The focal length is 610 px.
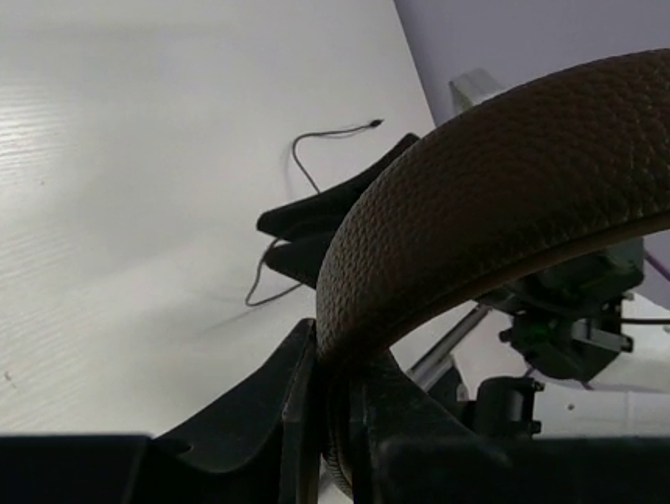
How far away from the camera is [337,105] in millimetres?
719

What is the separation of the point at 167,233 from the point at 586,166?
45.4cm

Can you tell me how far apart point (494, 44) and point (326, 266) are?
2.600 ft

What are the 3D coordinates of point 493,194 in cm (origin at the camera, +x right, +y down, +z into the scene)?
(2.4, -0.9, 9.1)

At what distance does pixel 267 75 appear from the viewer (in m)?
0.637

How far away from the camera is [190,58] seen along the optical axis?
56.1 cm

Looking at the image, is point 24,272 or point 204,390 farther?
point 204,390

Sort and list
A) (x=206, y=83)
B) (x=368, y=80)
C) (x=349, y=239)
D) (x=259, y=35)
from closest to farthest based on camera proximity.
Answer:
1. (x=349, y=239)
2. (x=206, y=83)
3. (x=259, y=35)
4. (x=368, y=80)

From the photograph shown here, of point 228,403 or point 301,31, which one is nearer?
point 228,403

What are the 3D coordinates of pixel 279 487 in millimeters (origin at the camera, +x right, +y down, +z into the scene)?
(-6, 27, 69)

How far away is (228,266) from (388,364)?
0.449 metres

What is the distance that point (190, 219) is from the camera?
1.728 feet

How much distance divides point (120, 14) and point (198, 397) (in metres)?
0.321

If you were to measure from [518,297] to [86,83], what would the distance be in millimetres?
363

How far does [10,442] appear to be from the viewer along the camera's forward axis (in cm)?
3.5

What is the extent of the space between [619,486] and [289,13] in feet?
2.343

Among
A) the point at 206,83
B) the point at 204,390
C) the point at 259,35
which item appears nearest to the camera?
the point at 204,390

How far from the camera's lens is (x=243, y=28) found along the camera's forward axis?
624mm

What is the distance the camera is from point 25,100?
437 mm

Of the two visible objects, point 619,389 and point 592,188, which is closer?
point 592,188

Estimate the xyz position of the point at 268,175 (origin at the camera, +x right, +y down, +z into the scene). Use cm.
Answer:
(-6.5, -7.5, 61.0)

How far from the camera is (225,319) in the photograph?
20.99 inches

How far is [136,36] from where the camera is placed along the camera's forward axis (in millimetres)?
521
